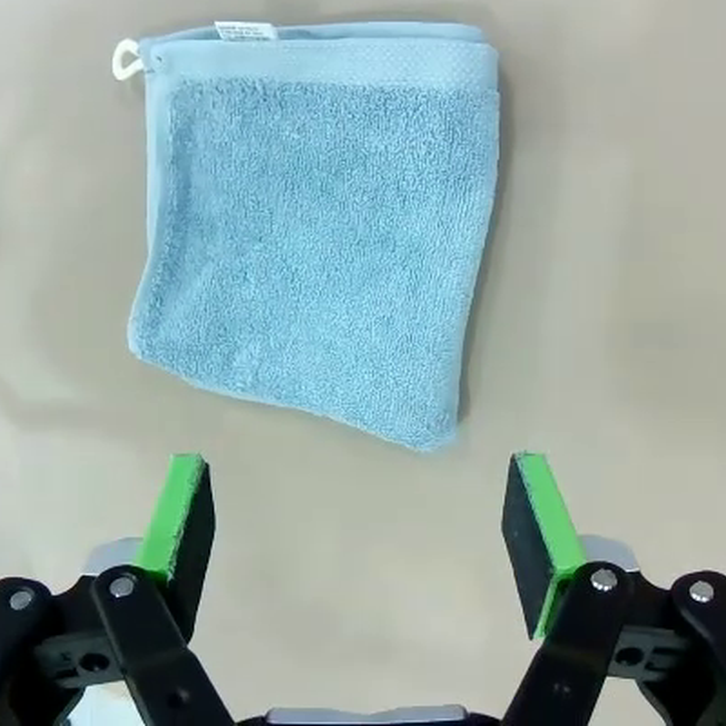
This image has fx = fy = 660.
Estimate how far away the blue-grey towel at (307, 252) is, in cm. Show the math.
Actual size ≈ 18.5 cm
Opposite edges: (307, 26), (307, 411)
Apparent size = 411 - 26 = 385 px
Distance = focal length * actual size / apparent size = 660 * 18.5 / 385 = 31.7 cm
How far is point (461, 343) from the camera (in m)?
0.29
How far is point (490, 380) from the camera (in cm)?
29.4
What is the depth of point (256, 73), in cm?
30.5
